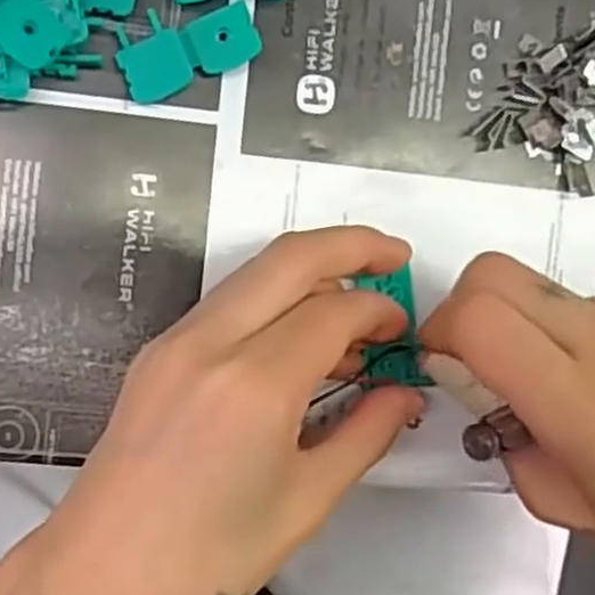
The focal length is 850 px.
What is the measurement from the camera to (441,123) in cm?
28.4

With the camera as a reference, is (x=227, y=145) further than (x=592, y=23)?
No

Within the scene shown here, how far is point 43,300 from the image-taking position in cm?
25.4

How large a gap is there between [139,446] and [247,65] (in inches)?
4.96

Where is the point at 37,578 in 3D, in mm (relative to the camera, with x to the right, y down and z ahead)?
(-70, 75, 221)

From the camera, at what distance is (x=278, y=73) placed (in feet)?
0.888

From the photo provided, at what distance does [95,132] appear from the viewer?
256 millimetres

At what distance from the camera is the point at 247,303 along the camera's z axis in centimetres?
23.0

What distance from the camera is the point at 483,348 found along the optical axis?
237 mm

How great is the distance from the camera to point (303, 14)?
272mm

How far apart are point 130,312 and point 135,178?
4.2cm

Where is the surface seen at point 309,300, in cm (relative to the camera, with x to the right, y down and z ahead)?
(0.3, 0.1, 23.6)

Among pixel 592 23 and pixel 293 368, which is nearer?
pixel 293 368

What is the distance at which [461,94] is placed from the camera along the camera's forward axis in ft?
0.936

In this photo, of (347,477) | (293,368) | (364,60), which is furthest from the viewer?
(364,60)

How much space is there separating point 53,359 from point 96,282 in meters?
0.027

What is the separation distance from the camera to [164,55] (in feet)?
0.840

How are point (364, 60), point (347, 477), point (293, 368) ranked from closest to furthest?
point (293, 368), point (347, 477), point (364, 60)

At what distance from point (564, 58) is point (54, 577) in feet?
0.740

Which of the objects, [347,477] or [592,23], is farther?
[592,23]

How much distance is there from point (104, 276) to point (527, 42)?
0.158 m

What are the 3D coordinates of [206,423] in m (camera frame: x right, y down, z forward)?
(-0.022, 0.030, 0.205)

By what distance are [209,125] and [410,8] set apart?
0.250ft
